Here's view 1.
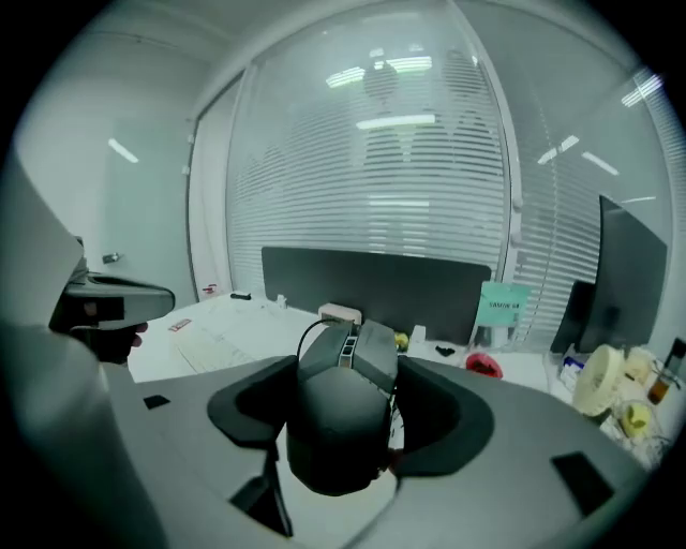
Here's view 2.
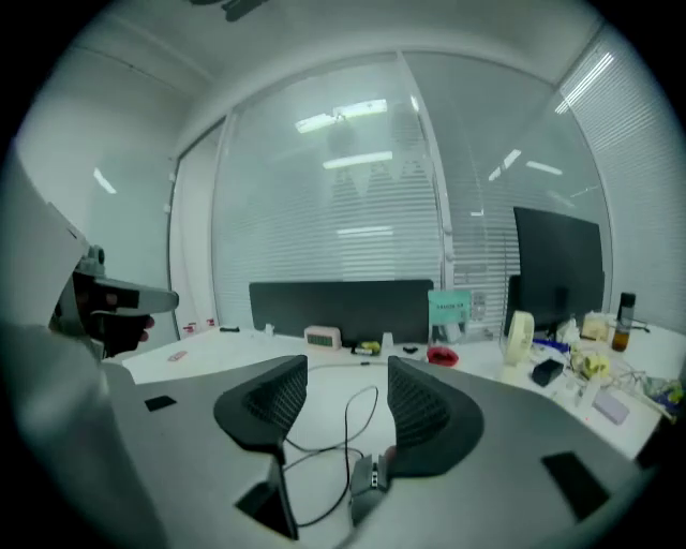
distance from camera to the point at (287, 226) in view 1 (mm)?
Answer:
655
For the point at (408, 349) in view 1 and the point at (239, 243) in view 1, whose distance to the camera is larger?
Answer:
point at (239, 243) in view 1
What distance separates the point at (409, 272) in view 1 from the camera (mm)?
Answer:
433
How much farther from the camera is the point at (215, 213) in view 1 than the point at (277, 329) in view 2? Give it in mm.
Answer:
574
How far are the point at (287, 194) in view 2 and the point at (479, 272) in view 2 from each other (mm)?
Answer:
919
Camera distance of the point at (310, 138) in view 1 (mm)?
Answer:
536
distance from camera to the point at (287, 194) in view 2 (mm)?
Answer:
739
